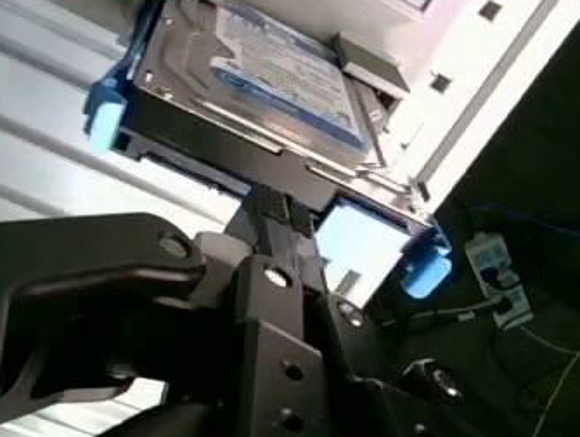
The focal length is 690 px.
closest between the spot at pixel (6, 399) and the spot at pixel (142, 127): The spot at pixel (6, 399)
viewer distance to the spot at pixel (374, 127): 10.5 in
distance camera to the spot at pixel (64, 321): 3.8 in
